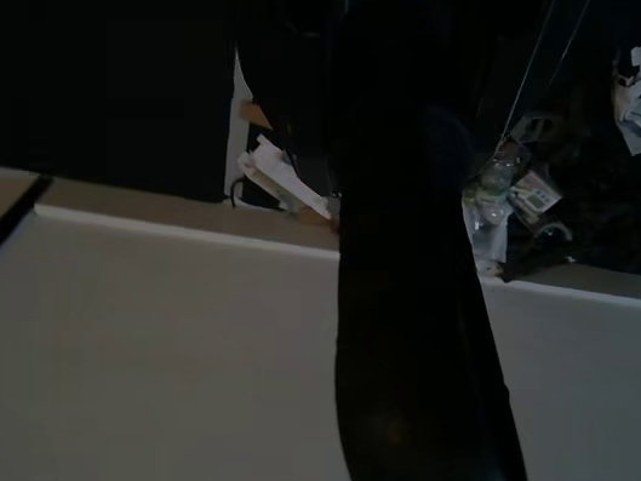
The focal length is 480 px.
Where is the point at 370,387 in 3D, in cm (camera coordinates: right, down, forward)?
(0.7, 2.0, 6.6)

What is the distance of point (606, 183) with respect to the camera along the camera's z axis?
81.0 centimetres

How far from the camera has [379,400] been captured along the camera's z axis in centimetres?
6.4

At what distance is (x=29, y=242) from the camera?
812 mm

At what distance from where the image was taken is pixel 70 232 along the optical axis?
0.843 metres

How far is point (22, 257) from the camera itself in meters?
0.784

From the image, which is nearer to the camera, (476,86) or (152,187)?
(476,86)

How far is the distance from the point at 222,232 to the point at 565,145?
0.623 m

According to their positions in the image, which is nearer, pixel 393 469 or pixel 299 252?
pixel 393 469

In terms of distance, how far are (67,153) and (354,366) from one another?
97.3 cm

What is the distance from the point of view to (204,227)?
89.8cm

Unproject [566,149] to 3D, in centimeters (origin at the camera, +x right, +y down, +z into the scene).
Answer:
(42.2, -15.6, 80.3)

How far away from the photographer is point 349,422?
66mm

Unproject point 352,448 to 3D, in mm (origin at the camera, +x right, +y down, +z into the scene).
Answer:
(4, 29, 66)

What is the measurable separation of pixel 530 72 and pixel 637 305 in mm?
1097

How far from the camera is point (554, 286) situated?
3.094 ft

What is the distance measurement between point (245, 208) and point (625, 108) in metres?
0.686

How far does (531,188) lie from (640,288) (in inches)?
15.70

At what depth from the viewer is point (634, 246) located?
0.915m

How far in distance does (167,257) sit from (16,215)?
0.279m

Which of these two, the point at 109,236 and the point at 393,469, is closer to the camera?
the point at 393,469
